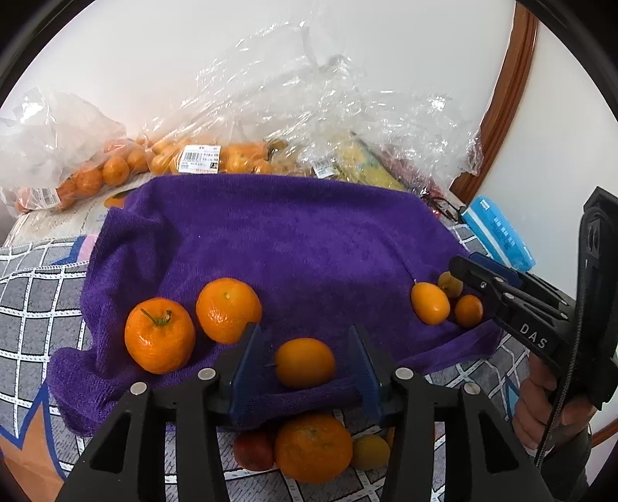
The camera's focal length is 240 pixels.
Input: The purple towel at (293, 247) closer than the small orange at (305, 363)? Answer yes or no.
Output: no
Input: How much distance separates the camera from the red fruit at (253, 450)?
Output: Approximately 9.0 cm.
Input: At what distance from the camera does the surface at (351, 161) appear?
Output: It's about 29.6 cm away.
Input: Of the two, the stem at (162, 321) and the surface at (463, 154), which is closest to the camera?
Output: The stem at (162, 321).
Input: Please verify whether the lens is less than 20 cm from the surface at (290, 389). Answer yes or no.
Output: yes
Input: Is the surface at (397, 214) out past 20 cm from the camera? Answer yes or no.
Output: yes
